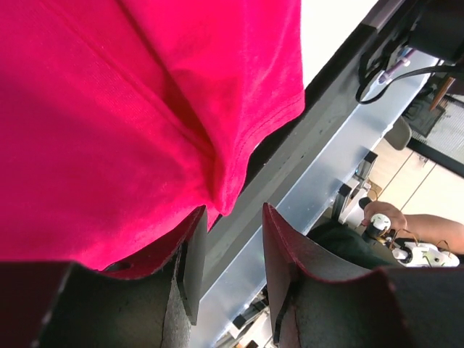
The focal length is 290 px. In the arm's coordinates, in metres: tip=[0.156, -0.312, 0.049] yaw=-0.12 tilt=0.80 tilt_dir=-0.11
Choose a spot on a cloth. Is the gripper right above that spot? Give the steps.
Cloth: pixel (139, 103)
Spot straight below the gripper: (195, 179)
Error right in the image: about -0.016 m
Error up in the image: about 0.057 m
Image right, in the arm's axes = (cos(yaw), sin(yaw)) = (cos(-0.12), sin(-0.12)) = (0.993, -0.120)
Image up, in the arm's axes = (-sin(yaw), cos(yaw)) = (0.120, 0.993)
Move = error right * image right + error up * image up = -0.016 * (0.993, -0.120) + 0.057 * (0.120, 0.993) = (-0.009, 0.059) m
Goal = tip + move = (0.156, -0.312) + (-0.009, 0.059) = (0.147, -0.253) m
Length of the move = sqrt((-0.009)^2 + 0.059^2) = 0.060 m
Lined up (within 0.02 m)? 0.060 >= 0.02, so no
